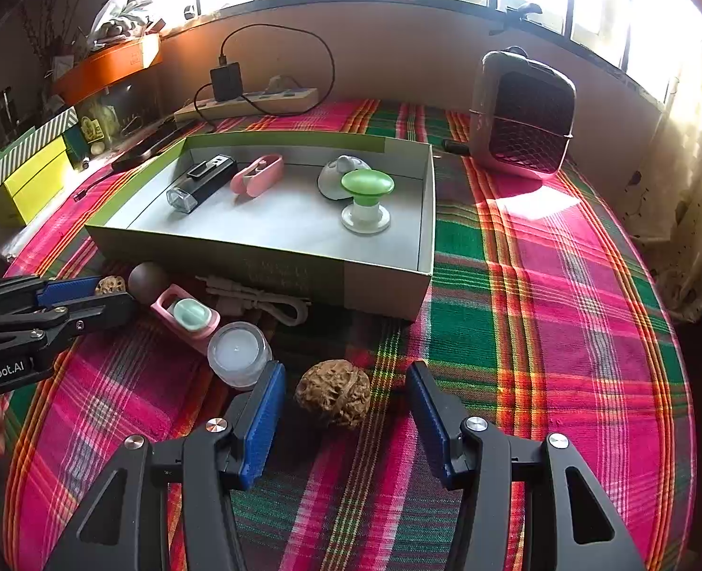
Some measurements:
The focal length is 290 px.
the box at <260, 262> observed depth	133mm
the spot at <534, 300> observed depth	155mm
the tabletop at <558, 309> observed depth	151mm
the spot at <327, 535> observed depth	80mm
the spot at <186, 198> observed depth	193mm
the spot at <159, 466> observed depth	56mm
